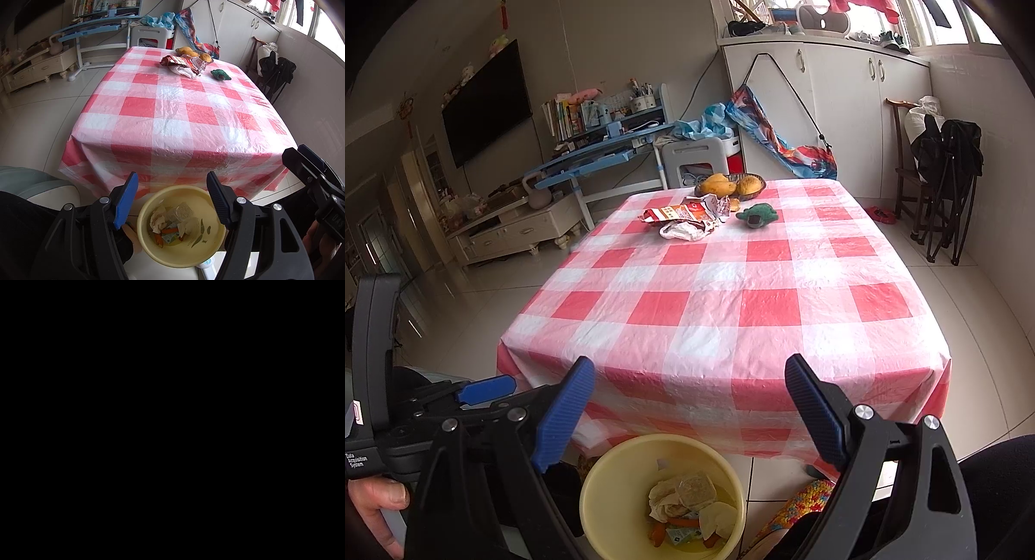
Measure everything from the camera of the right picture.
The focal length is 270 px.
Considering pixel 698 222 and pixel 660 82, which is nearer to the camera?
pixel 698 222

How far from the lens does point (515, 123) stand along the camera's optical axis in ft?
4.47

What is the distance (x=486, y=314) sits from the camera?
120.8cm

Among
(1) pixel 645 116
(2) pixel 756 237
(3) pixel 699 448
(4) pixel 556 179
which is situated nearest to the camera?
(3) pixel 699 448

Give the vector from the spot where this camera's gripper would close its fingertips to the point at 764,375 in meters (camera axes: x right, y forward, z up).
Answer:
(0.053, 0.054, -0.027)

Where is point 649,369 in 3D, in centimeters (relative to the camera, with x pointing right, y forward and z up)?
(-3.4, 21.1, -6.6)

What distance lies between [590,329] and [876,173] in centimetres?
153.5

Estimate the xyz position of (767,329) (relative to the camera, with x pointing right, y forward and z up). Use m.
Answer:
(0.066, 0.218, -0.035)

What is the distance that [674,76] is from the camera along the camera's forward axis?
3.780 ft

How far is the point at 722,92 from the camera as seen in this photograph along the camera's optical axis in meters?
1.18

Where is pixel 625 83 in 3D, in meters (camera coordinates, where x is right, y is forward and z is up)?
(-0.386, 1.211, 1.238)

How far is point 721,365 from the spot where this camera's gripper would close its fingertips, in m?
0.08

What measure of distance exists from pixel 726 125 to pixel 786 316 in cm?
119.5

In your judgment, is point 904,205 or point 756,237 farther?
point 904,205

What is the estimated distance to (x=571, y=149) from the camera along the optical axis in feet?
4.42

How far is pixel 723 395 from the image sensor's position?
0.20 meters

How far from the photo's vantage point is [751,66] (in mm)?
892

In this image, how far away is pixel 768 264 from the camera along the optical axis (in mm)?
299

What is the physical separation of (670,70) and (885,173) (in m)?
1.34

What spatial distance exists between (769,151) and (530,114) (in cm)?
164.5

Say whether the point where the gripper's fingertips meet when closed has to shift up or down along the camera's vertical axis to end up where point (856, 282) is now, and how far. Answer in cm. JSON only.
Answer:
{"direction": "up", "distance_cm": 4.3}

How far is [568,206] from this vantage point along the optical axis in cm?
155.4

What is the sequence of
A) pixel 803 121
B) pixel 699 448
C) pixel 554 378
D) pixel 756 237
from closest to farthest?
1. pixel 554 378
2. pixel 699 448
3. pixel 756 237
4. pixel 803 121

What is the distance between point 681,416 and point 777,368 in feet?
0.40

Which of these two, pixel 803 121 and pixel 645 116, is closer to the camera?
pixel 803 121

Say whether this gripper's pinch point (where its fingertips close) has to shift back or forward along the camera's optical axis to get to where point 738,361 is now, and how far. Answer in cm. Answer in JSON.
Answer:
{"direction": "forward", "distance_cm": 7.0}

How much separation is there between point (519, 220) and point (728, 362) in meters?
1.85
